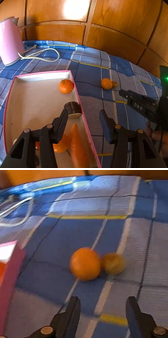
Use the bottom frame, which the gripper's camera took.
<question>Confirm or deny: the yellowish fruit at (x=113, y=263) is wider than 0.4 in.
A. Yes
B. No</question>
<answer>A</answer>
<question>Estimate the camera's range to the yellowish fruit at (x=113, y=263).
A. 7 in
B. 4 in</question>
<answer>A</answer>
